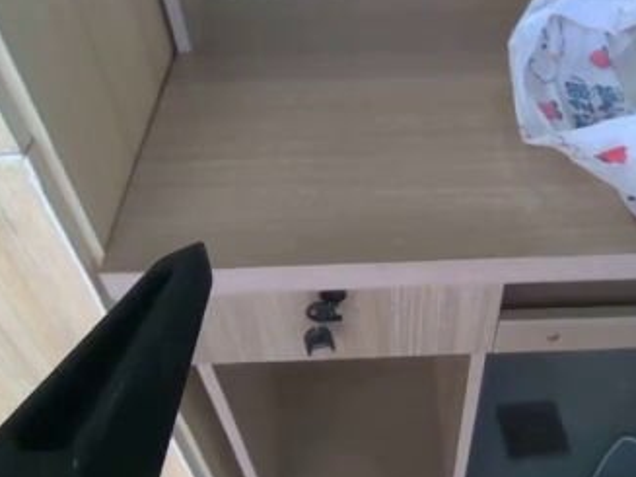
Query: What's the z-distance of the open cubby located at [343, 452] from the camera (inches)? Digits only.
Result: 36.6
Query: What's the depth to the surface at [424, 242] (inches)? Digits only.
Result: 18.9
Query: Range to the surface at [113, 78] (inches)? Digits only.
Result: 20.9
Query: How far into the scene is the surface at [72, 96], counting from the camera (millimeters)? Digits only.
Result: 462
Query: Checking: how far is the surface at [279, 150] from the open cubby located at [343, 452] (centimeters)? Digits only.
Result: 53.5
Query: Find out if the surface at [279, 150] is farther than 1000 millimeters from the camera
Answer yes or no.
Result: no
